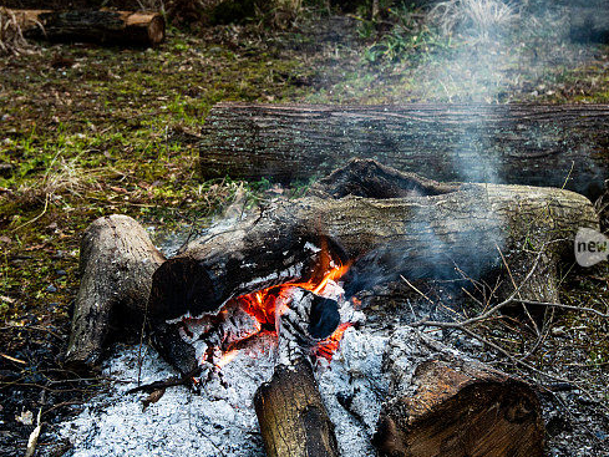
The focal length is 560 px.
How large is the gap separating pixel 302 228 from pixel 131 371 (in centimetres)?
118

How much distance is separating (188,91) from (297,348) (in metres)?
5.25

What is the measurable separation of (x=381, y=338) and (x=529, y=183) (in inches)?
87.1

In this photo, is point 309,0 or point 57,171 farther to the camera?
point 309,0

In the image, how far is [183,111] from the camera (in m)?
6.81

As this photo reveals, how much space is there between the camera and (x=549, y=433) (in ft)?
8.58

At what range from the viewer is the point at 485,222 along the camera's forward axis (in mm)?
3541

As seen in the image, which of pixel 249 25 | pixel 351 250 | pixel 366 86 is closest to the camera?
pixel 351 250

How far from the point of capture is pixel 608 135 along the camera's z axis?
4.42 meters

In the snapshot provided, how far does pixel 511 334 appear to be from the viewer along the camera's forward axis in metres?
3.31

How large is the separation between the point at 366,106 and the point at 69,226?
106 inches

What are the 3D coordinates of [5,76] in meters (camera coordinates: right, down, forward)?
(-3.86, -1.96, 7.70)

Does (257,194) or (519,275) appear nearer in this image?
(519,275)

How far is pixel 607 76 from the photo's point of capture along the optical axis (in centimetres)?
673

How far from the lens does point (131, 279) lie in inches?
130

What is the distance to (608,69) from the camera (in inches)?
276

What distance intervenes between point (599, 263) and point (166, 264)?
10.1 feet

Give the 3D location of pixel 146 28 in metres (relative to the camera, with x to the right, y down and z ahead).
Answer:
(-2.34, -2.99, 8.70)

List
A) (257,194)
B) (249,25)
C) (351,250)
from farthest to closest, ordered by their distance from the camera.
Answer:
(249,25) > (257,194) > (351,250)

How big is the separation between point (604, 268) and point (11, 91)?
6950mm

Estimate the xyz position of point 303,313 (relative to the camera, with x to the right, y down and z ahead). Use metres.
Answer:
(0.00, 0.47, 3.06)

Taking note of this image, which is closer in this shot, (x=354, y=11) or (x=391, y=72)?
(x=391, y=72)

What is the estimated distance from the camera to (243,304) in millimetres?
3033
